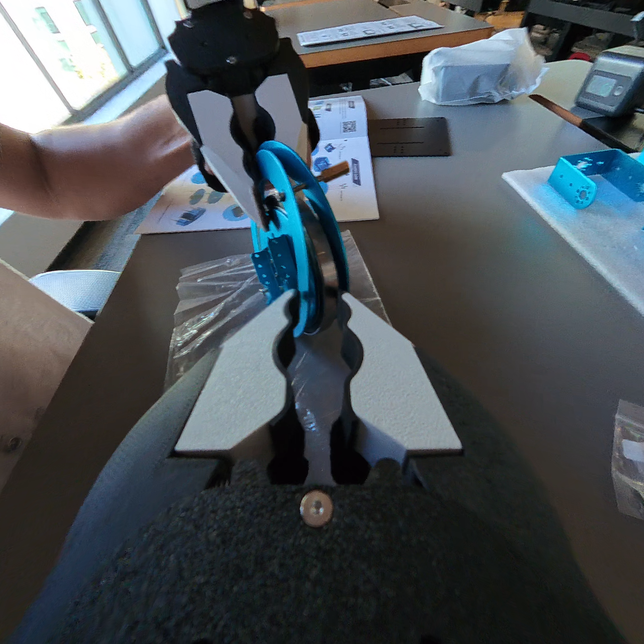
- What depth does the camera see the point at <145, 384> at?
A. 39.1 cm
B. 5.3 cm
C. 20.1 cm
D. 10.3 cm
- C
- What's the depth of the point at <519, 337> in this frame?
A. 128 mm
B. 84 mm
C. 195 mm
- C
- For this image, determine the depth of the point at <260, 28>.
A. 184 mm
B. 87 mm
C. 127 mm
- A
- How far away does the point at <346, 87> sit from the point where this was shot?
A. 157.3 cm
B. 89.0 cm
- B
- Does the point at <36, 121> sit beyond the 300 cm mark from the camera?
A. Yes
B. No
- B
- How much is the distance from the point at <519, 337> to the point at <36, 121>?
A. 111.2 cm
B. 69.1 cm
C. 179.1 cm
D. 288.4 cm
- D
